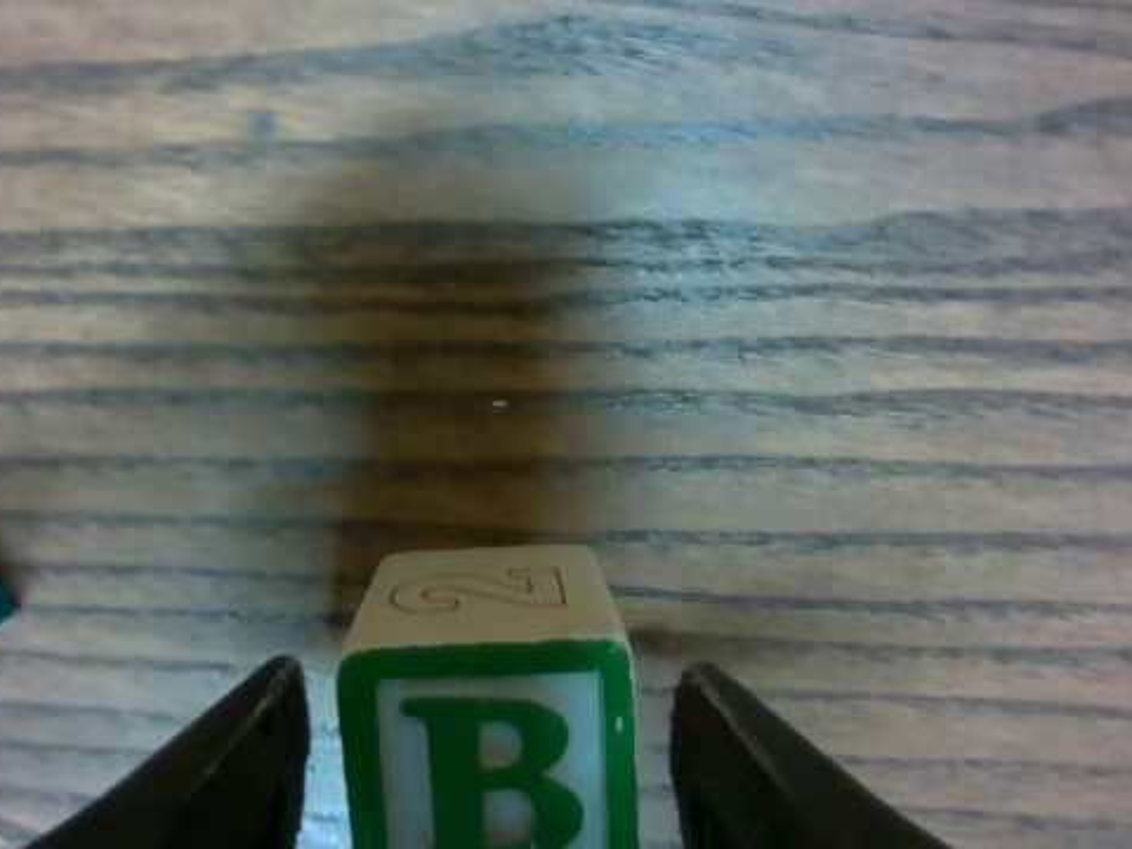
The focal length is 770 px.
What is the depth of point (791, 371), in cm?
10.1
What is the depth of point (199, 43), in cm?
9.7
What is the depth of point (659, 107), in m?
0.10
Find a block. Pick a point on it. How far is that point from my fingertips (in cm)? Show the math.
Where the fingertips would meet: pixel (484, 702), depth ≈ 9.5 cm
Block: pixel (484, 682), depth ≈ 7.4 cm
Ahead = object depth - fingertip depth = 7.4 - 9.5 = -2.1 cm
Right of the fingertips ≈ 0.0 cm
Down from the fingertips ≈ -1.0 cm
Straight-line distance = √(ahead² + right² + down²) = √((-2.1)² + 0.0² + (-1.0)²) = 2.3 cm
